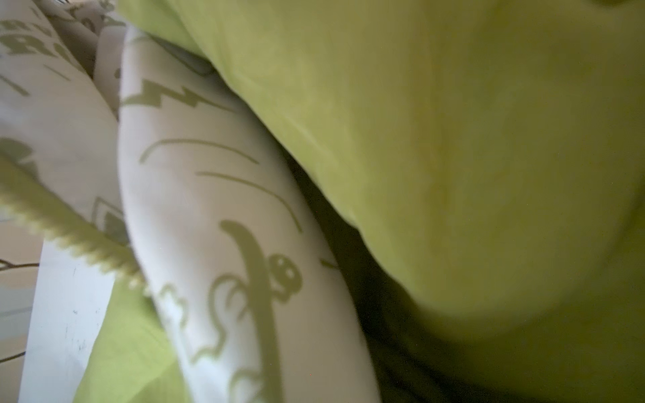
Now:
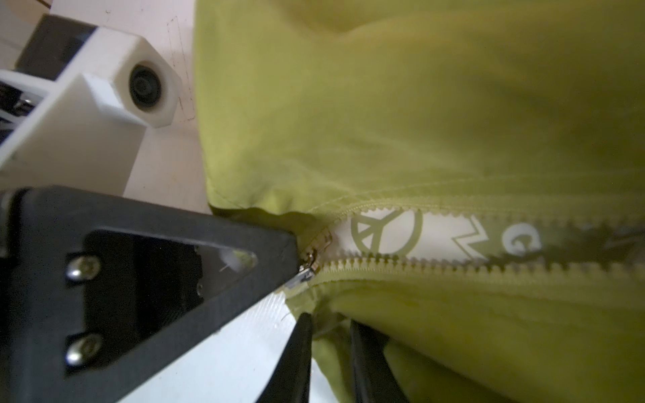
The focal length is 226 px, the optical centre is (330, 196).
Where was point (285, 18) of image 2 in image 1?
out of view
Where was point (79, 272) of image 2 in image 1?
out of view
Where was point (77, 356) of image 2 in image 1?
out of view
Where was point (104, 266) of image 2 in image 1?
out of view
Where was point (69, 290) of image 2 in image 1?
out of view
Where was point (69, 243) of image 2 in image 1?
out of view
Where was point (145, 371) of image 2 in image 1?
out of view
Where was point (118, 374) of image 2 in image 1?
out of view
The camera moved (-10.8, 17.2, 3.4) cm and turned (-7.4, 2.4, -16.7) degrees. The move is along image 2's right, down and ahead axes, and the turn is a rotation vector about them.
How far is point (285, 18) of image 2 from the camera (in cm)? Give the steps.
Same point in image 1: out of view, so can't triangulate
Depth ~ 6.9 cm
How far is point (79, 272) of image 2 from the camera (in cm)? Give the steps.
Same point in image 1: out of view, so can't triangulate
Depth ~ 7.1 cm
